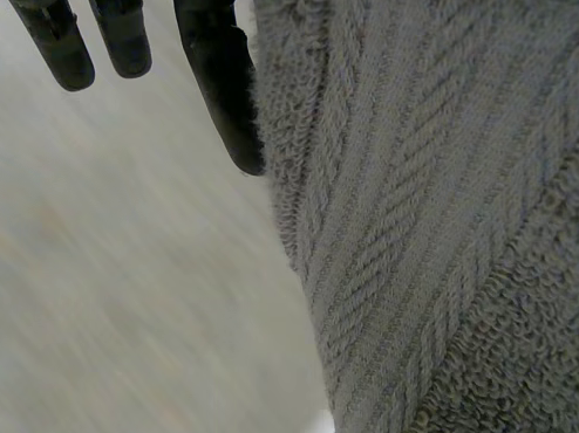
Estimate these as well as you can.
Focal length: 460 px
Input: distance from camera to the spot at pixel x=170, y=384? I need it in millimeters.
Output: roughly 528 millimeters
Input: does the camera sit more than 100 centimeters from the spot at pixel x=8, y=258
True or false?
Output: false
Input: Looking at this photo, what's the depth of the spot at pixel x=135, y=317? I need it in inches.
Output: roughly 20.6 inches
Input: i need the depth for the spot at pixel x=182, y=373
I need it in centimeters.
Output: roughly 53.3 centimeters
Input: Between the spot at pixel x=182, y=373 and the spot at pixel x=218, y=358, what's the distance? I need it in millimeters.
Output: roughly 45 millimeters
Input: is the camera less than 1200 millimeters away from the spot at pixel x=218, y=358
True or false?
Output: true
